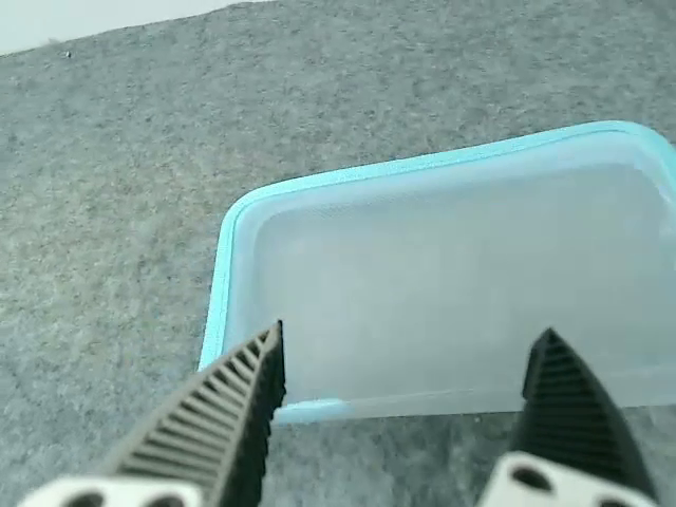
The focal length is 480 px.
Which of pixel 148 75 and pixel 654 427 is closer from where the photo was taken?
pixel 654 427

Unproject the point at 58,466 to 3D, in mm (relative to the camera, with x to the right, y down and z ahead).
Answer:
(-118, 90, 203)

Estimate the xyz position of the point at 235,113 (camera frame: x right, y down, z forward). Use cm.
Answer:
(-6.6, -9.2, 31.0)

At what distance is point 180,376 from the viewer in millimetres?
217

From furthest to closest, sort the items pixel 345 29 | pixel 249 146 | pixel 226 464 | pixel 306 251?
pixel 345 29, pixel 249 146, pixel 306 251, pixel 226 464

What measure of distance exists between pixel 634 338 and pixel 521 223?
2.70 inches

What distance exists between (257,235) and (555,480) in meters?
0.185

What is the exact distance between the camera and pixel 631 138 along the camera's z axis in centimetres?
21.7

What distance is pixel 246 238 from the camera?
232 millimetres

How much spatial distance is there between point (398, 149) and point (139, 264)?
155 millimetres

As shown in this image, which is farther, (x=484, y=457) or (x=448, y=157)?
(x=448, y=157)

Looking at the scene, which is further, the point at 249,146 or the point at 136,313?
the point at 249,146

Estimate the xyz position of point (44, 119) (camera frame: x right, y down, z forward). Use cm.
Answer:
(-20.6, -9.6, 33.8)

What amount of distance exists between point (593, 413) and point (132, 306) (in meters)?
0.215

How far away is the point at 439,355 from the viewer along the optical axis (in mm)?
203

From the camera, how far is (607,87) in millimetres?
269

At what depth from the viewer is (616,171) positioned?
226 millimetres

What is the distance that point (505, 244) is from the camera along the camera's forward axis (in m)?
0.226

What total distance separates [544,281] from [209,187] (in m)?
0.186

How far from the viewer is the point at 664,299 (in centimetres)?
20.1

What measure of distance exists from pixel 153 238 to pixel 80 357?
7.1 cm

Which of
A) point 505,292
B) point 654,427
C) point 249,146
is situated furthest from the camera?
point 249,146

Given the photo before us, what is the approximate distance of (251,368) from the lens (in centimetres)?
10.6
